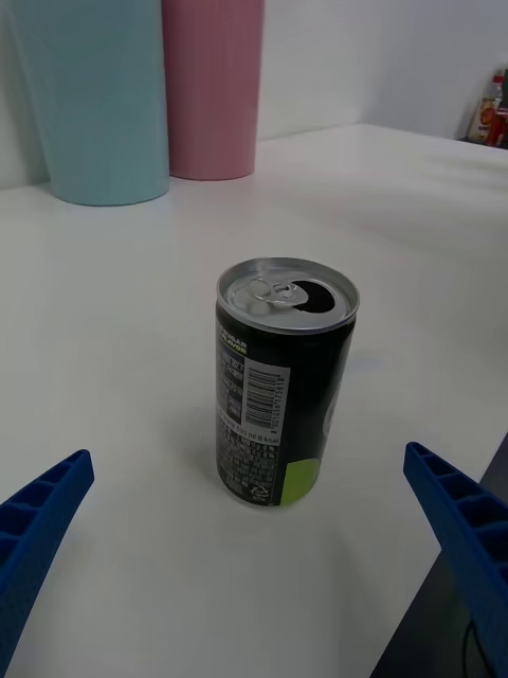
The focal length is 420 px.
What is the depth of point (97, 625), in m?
0.153
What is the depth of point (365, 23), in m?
0.893
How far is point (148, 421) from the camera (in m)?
0.233
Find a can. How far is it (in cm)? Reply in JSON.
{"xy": [283, 346], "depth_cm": 13.7}
